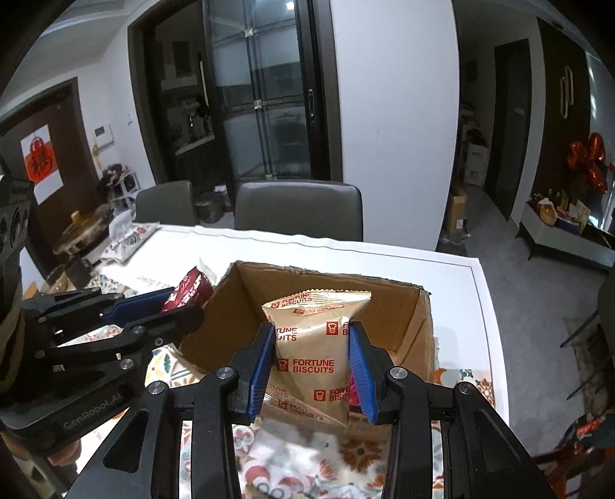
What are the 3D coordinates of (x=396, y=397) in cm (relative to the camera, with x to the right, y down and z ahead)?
(2.9, 4.5, 6.7)

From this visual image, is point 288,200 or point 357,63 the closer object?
point 288,200

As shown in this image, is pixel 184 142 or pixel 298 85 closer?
pixel 298 85

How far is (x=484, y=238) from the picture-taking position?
66.83 inches

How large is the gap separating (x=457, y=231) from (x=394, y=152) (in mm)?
618

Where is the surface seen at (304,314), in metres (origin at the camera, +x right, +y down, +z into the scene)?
(-0.003, 0.025, 0.118)

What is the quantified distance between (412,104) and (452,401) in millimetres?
1205

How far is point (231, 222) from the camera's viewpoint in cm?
217.4

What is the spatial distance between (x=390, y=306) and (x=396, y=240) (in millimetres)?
1222

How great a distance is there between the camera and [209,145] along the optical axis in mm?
2094

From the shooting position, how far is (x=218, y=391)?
0.06m

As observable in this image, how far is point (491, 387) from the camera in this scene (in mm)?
249

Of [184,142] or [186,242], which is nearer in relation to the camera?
[186,242]

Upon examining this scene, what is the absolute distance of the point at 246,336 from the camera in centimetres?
32.8

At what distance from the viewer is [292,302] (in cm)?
13.1

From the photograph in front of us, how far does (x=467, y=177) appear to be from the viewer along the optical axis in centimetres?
260.8

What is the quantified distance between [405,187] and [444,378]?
3.574ft

